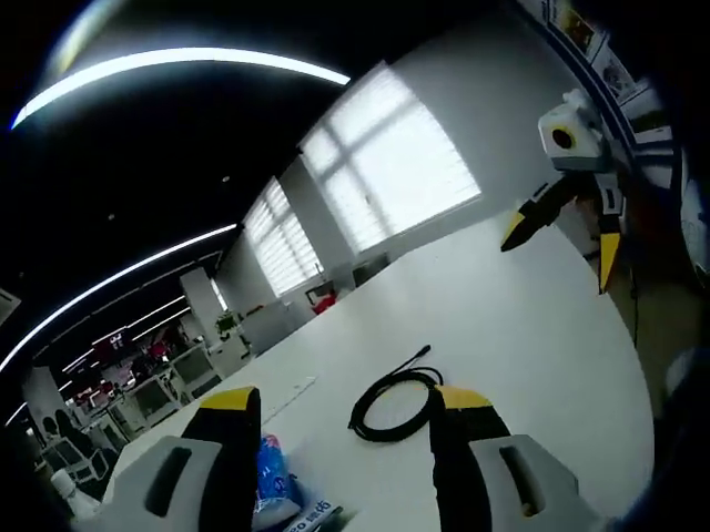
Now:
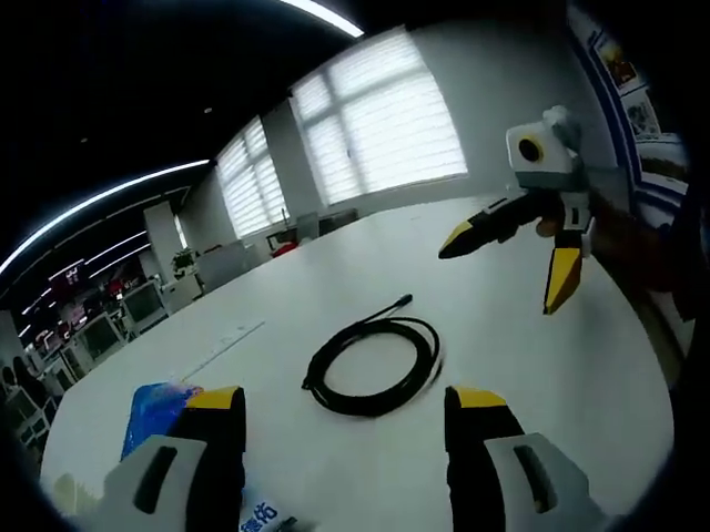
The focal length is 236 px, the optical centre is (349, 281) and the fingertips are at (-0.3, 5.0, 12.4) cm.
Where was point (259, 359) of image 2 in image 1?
[314, 411]
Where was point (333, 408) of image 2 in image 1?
[370, 439]
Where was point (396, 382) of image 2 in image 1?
[414, 415]
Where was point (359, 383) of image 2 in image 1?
[388, 420]
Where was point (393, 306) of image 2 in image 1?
[414, 357]
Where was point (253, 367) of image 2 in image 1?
[310, 417]
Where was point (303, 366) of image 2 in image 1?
[348, 413]
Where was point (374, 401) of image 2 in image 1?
[399, 431]
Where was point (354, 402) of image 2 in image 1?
[385, 433]
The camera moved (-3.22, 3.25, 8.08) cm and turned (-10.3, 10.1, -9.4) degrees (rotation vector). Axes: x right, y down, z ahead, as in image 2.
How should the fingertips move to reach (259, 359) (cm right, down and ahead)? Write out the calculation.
Same point in image 1: (314, 411)
Lens distortion: too large to triangulate
Depth by eye ≈ 29.3 cm
Right of the camera ≈ -12.3 cm
Down from the camera ≈ 10.6 cm
Offset = (right, down, depth) − fingertips = (-12.3, 10.6, 29.3) − (-0.3, 5.0, 12.4) = (-12.0, 5.6, 16.9) cm
Is that point where the fingertips would close? no
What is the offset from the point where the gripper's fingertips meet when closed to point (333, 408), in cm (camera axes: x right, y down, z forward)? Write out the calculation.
Same point in image 1: (370, 439)
Lens distortion: noticeable, but triangulation still works here
Without the rotation = (370, 439) rotated by (10.3, -10.1, 9.4) degrees = (308, 383)
Parallax in x = 308 − 333 = -25 px
Pixels from centre = 308 − 349 = -41 px
Depth = (focal length × move right − pixels from centre × move ahead) ÷ parallax = (236 × (-3.22) − (-41) × 8.08) ÷ (-25) = (-759.92 − (-331.28)) ÷ (-25) = -428.64 ÷ (-25) = 17.1 cm
Right of the camera ≈ -1.3 cm
Down from the camera ≈ 10.2 cm
Offset = (right, down, depth) − fingertips = (-1.3, 10.2, 17.1) − (-0.3, 5.0, 12.4) = (-1.0, 5.2, 4.7) cm
Is that point where the fingertips would close? no
